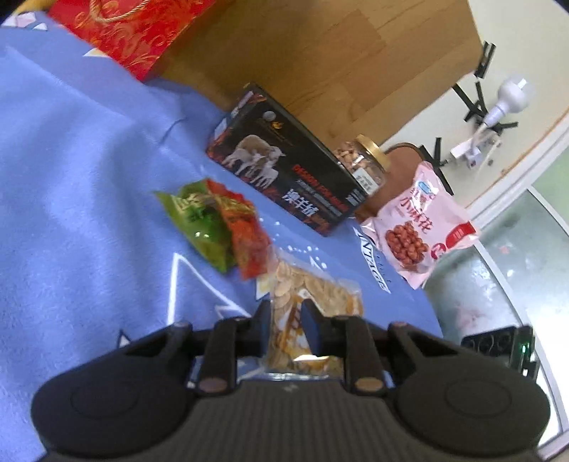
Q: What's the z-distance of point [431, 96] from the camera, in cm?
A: Close to 43 cm.
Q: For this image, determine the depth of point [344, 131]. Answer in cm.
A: The depth is 48 cm.
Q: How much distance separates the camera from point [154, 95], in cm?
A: 23 cm.
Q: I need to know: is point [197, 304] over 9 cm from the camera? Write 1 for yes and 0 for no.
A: 1
